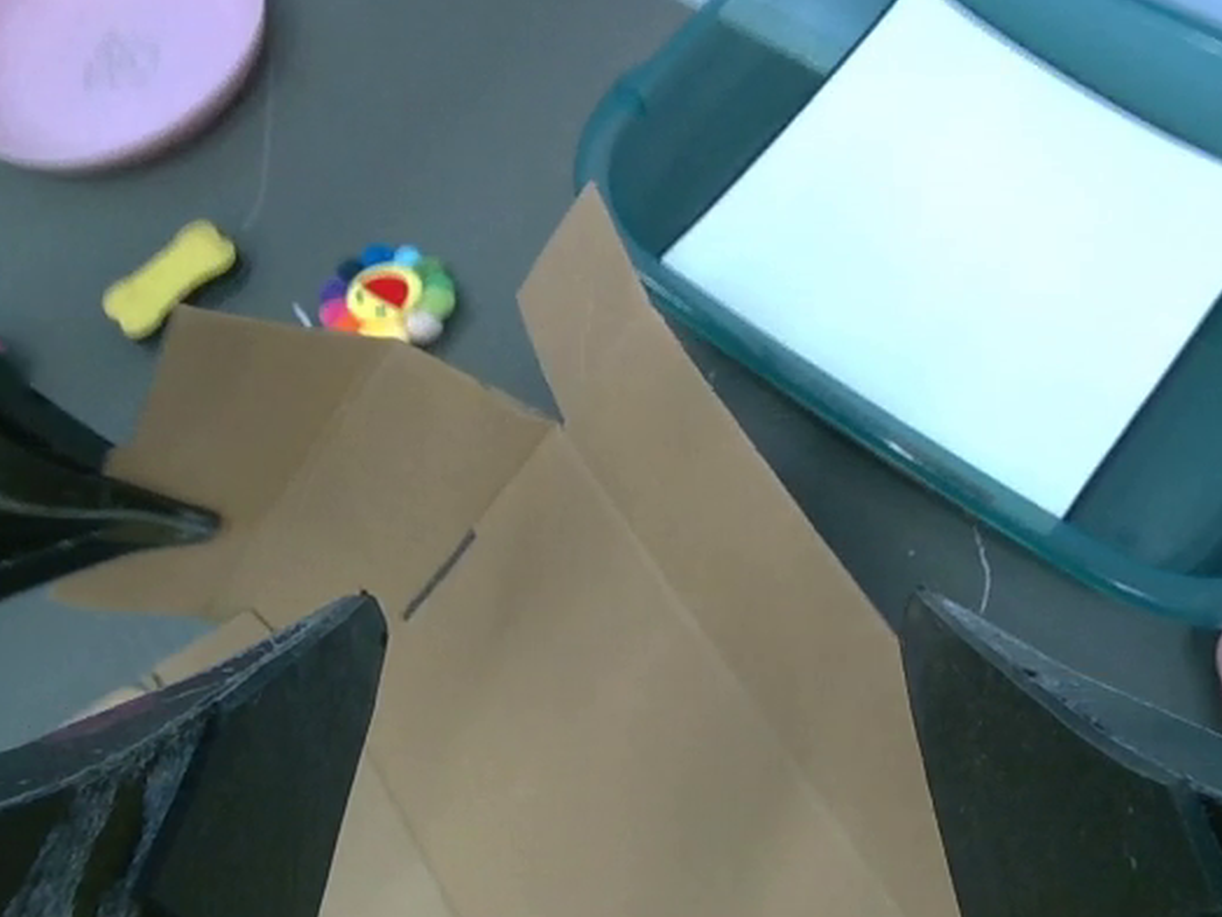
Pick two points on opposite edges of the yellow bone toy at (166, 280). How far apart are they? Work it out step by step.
True span ≈ 7.3 cm
Edges: (115, 323), (223, 234)
Apparent span = √((223 − 115)² + (323 − 234)²) = 140 px
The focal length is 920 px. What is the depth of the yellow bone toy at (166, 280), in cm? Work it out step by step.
Depth = focal length × true span / apparent span = 920 × 7.3 / 140 = 48.0 cm
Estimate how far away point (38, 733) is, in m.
0.420
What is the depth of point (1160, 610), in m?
0.317
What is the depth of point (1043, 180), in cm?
43.0
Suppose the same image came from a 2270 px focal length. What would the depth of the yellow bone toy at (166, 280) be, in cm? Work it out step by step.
Depth = focal length × true span / apparent span = 2270 × 7.3 / 140 = 118.4 cm
